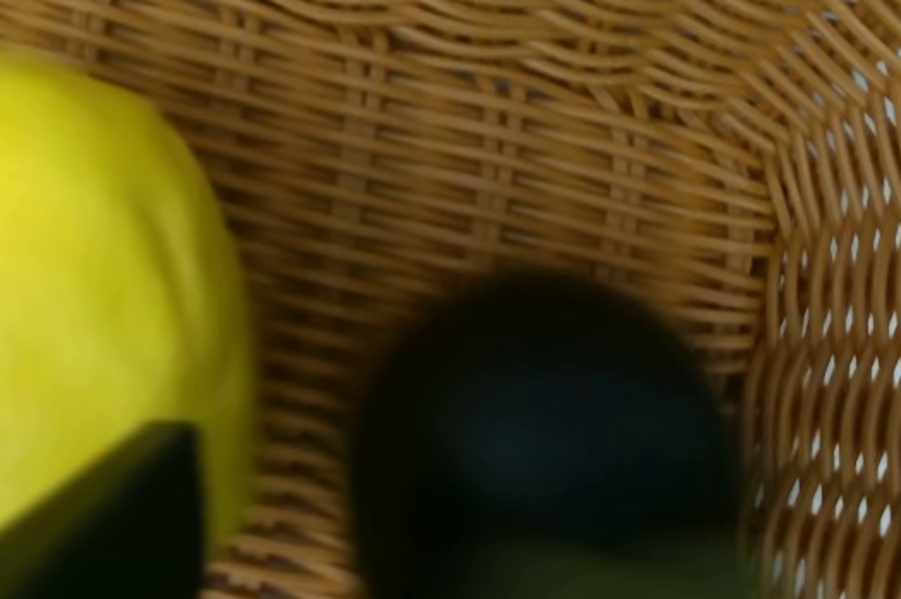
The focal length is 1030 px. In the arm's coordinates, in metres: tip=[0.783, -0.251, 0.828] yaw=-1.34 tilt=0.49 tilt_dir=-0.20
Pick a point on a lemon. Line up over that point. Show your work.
Lemon: at (80, 286)
Going straight down, the gripper lands at: (460, 389)
Gap right in the image ≈ -0.055 m
Gap up in the image ≈ 0.022 m
Image right, in the arm's axes = (cos(yaw), sin(yaw)) = (cos(-1.34), sin(-1.34)) = (0.229, -0.973)
Image up, in the arm's axes = (-sin(yaw), cos(yaw)) = (0.973, 0.229)
Move = gap right × image right + gap up × image up = -0.055 × (0.229, -0.973) + 0.022 × (0.973, 0.229) = (0.009, 0.059) m
New position = tip + move = (0.783, -0.251) + (0.009, 0.059) = (0.792, -0.192) m
Length of the move = √(0.009² + 0.059²) = 0.060 m
Lined up already (within 0.02 m)? 0.060 ≥ 0.02, so no
